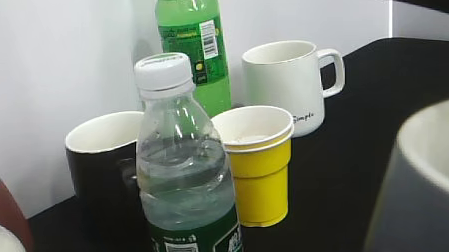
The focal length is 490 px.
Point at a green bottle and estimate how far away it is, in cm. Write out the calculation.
Position in the image: (191, 23)
Edge pixels: (160, 36), (221, 26)
Apparent span = sqrt((221 - 160)^2 + (36 - 26)^2) = 62 px
Physical span ≈ 5.8 cm
Distance = focal length * physical span / apparent span = 490 * 5.8 / 62 = 45.8 cm
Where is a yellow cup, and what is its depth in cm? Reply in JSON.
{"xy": [258, 162], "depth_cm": 37.8}
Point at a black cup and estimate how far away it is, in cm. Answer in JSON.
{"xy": [104, 183], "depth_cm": 39.8}
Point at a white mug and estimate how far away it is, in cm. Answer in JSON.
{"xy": [284, 83], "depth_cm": 53.0}
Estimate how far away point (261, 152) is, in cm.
37.3
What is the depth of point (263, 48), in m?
0.589
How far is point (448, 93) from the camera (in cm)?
58.2
